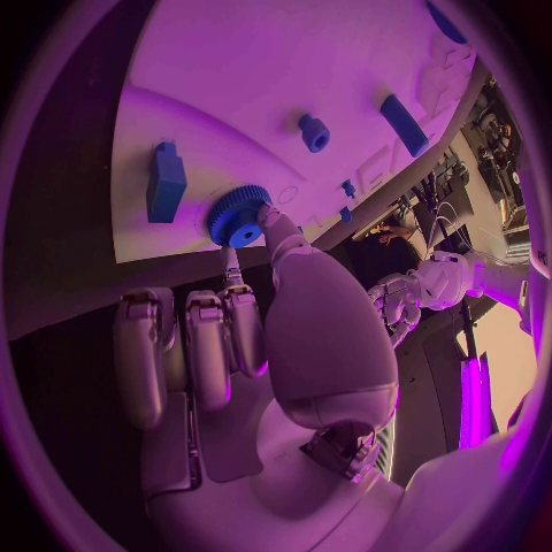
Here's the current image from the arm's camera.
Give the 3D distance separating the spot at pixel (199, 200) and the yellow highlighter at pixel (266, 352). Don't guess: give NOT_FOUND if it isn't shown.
NOT_FOUND
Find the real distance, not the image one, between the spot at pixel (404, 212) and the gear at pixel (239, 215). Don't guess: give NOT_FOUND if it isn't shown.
67.3 inches
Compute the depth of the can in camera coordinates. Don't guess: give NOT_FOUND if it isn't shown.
NOT_FOUND
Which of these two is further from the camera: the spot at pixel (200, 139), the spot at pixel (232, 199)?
the spot at pixel (232, 199)
